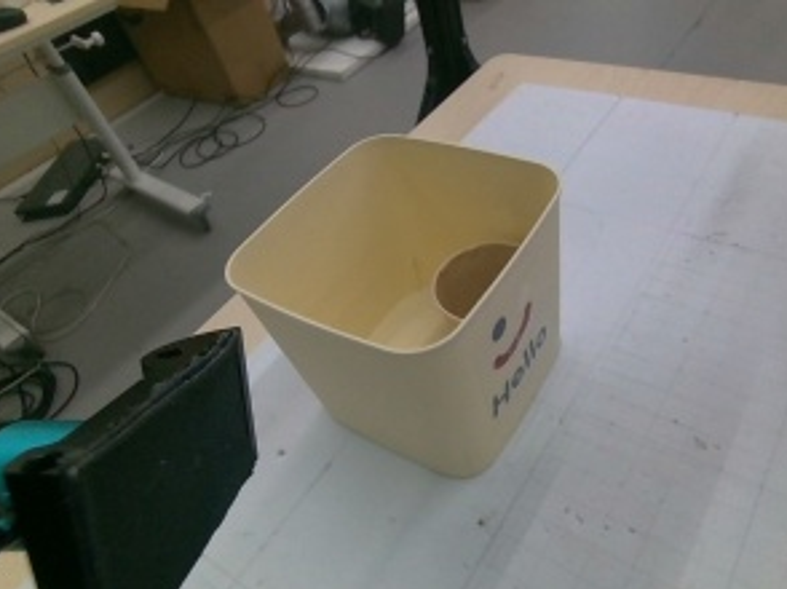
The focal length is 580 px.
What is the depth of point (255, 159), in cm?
192.9
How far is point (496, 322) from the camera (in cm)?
30.3
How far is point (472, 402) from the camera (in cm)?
31.4
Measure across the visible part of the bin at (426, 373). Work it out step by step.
Actual size ≈ 20.5 cm
Edge pixels: (276, 212), (557, 352)
Size in pixels = sqrt((557 - 276)^2 + (352 - 212)^2) = 314 px
